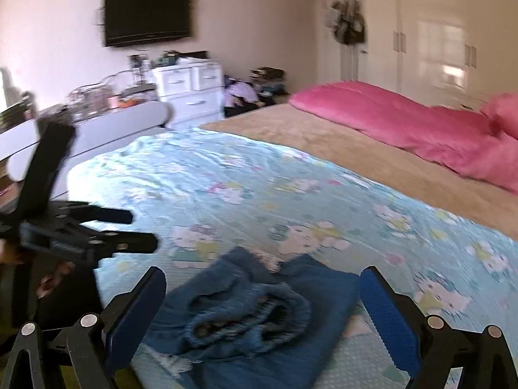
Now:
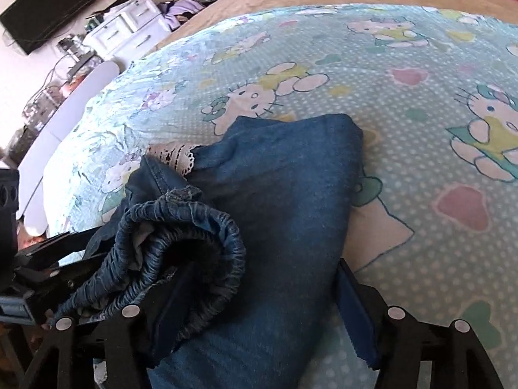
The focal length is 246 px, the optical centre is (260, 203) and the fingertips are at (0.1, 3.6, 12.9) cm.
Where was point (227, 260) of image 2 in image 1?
[296, 321]
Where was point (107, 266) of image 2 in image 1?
[238, 307]
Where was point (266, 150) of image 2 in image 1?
[319, 279]
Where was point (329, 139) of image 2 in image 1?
[350, 285]
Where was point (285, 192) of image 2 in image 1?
[326, 301]
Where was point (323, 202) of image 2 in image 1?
[341, 309]
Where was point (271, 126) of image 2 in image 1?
[323, 268]
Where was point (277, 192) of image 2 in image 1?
[322, 300]
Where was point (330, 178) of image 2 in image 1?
[347, 302]
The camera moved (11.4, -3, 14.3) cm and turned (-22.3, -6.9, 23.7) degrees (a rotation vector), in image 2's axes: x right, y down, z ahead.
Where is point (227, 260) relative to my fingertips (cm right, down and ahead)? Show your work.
Same point in image 1: (296, 321)
Lens distortion: too large to triangulate
Estimated depth ≈ 10.6 cm
Right of the camera = (x - centre x) * depth / focal length = (227 - 260) * 10.6 / 246 = -1.4 cm
Down from the camera = (y - centre y) * depth / focal length = (260 - 203) * 10.6 / 246 = 2.5 cm
Offset = (right, down, depth) - fingertips = (-1.4, 2.5, 10.6) - (0.1, 3.6, 12.9) = (-1.5, -1.1, -2.3) cm
Would the fingertips close on that exact spot? maybe
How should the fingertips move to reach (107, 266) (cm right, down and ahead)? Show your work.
Same point in image 1: (238, 307)
Lens distortion: too large to triangulate
Estimated depth ≈ 11.0 cm
Right of the camera ≈ -8.2 cm
Down from the camera ≈ 3.4 cm
Offset = (right, down, depth) - fingertips = (-8.2, 3.4, 11.0) - (0.1, 3.6, 12.9) = (-8.3, -0.2, -1.9) cm
Would the fingertips close on that exact spot? no
